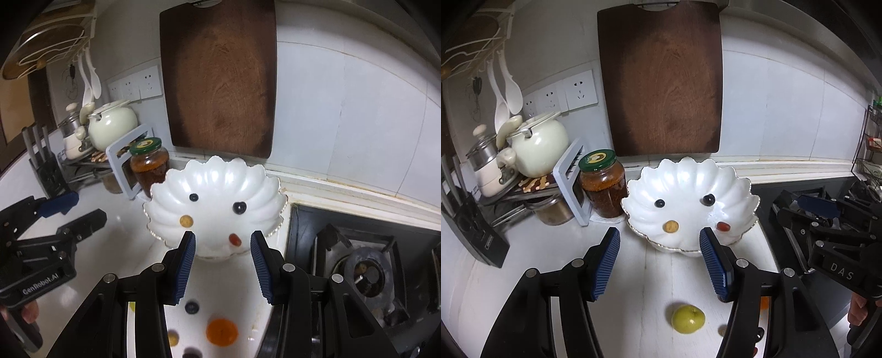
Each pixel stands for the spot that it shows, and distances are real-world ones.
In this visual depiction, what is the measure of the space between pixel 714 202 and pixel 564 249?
36.4cm

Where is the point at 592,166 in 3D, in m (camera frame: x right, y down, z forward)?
(-0.127, -0.039, 0.304)

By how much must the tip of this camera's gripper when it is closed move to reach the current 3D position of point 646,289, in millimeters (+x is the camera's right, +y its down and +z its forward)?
(-23, 140, 121)

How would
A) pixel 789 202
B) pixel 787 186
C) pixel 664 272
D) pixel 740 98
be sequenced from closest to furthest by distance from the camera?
pixel 664 272, pixel 789 202, pixel 740 98, pixel 787 186

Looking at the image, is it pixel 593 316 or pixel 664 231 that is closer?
pixel 593 316

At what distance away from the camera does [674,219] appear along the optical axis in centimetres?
36.5

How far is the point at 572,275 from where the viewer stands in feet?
0.21

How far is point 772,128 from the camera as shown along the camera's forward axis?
39.0 cm

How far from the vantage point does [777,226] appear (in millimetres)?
311

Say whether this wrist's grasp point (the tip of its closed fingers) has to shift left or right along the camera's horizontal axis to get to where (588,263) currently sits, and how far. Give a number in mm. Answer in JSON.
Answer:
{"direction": "left", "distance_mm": 37}

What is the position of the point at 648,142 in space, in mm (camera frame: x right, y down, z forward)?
(-26, -109, 401)

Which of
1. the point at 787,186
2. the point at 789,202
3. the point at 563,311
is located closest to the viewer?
the point at 563,311

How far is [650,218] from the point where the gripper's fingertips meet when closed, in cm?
23.8

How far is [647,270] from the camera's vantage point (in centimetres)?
28.2

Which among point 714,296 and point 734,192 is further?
point 734,192

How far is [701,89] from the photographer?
1.044 feet

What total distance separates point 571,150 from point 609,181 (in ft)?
0.38

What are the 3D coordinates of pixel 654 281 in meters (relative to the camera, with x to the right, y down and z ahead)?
(-0.009, 0.165, 0.264)

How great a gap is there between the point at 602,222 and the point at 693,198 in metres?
0.23

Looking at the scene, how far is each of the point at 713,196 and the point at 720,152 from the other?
0.484ft

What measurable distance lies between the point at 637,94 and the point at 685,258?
350mm

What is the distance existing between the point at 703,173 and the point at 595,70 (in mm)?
381

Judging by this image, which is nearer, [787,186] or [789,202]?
[789,202]

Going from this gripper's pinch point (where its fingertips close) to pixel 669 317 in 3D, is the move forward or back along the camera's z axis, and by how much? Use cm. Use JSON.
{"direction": "forward", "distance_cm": 7.8}

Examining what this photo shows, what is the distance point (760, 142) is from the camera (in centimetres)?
42.2

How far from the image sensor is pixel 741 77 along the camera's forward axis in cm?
31.3

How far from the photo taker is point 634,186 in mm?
382
